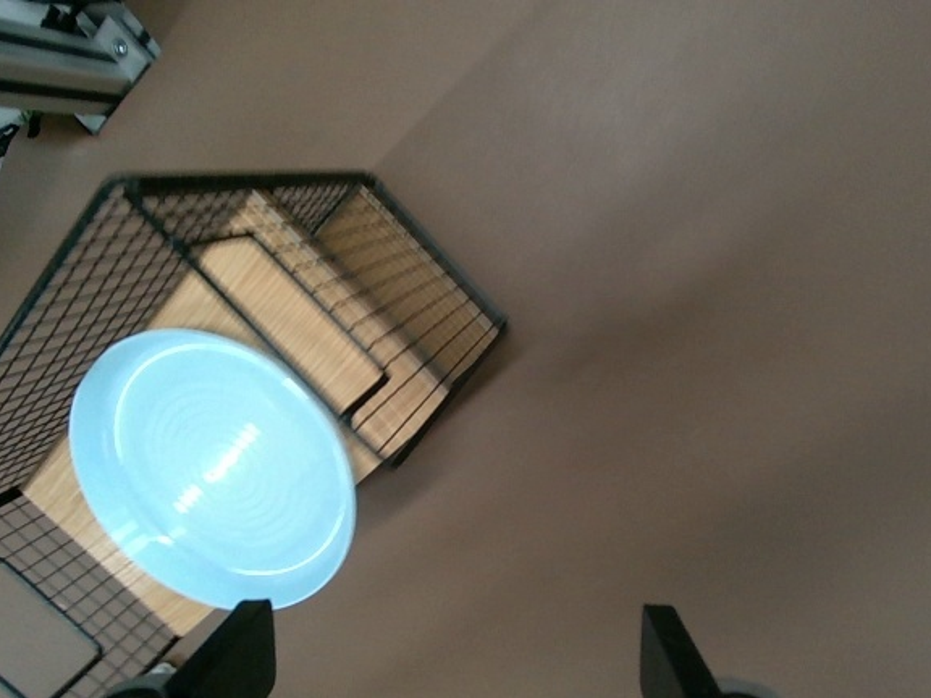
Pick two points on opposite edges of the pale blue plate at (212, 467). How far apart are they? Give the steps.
True size ≈ 17.4 cm
Opposite edges: (101, 357), (325, 581)
Size in pixels = √((325 - 101)² + (581 - 357)²) = 317 px
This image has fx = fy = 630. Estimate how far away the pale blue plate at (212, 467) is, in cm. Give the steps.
Depth = focal length · true size / size in pixels = 630 · 17.4 / 317 = 34.6 cm
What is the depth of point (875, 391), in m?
0.449
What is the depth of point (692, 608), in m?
0.542
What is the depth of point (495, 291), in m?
0.485
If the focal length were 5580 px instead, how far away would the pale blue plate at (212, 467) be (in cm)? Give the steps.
Depth = focal length · true size / size in pixels = 5580 · 17.4 / 317 = 306.3 cm
